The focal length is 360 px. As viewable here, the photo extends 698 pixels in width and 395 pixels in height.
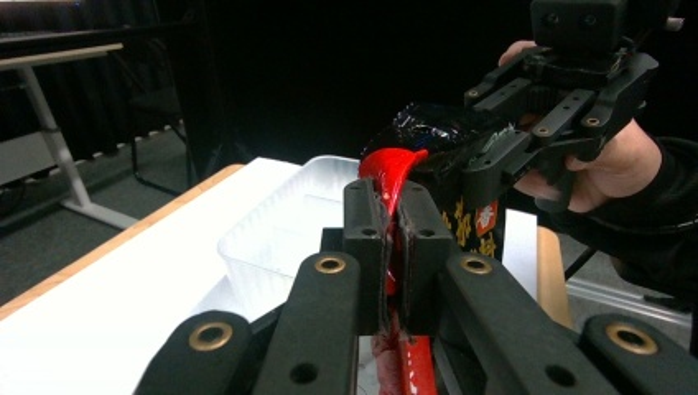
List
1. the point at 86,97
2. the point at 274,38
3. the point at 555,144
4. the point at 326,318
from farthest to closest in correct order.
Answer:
the point at 86,97 → the point at 274,38 → the point at 555,144 → the point at 326,318

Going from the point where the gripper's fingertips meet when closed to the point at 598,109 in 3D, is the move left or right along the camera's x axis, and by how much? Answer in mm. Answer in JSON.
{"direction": "right", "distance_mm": 114}

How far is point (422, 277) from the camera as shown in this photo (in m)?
0.08

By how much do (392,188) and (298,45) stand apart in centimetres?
123.1

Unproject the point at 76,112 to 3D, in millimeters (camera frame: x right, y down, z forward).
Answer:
(-1568, -490, 2037)

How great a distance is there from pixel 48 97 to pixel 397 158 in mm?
2453

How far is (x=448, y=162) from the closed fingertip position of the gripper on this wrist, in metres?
0.04

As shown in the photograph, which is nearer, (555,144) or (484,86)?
(555,144)

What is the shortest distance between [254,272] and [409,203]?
245 mm

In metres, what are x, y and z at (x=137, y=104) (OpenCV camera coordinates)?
(-0.998, -0.441, 1.674)

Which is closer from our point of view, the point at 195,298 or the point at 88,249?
the point at 195,298

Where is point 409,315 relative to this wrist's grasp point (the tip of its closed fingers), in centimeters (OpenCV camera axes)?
(0.4, 2.0, -3.1)

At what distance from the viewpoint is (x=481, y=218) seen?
0.18m

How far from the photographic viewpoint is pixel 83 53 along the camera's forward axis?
43.95 inches

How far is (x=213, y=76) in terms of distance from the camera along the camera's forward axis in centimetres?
137.3

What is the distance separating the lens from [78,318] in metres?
0.36

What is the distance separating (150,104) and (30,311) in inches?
60.26

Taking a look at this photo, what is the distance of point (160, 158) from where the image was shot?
2.23 meters

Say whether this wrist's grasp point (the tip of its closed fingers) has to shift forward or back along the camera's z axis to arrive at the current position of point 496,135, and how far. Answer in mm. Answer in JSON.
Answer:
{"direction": "forward", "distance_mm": 50}

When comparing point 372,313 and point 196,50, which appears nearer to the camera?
point 372,313

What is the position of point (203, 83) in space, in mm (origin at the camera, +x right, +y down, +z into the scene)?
(-578, -455, 1410)

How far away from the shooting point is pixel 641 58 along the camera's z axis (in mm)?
199

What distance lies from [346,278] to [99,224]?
75.87 inches

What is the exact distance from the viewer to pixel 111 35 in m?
1.11

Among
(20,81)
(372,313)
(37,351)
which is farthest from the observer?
(20,81)

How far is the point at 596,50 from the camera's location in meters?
0.20

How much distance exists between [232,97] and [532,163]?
56.30 inches
